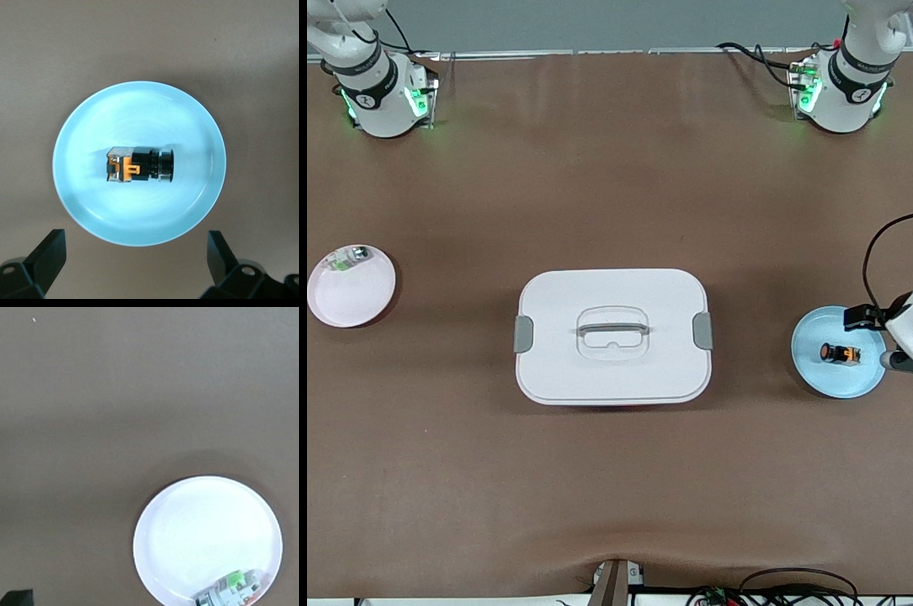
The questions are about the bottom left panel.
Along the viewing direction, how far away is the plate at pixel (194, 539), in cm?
60.5
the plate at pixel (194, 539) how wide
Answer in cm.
18.1
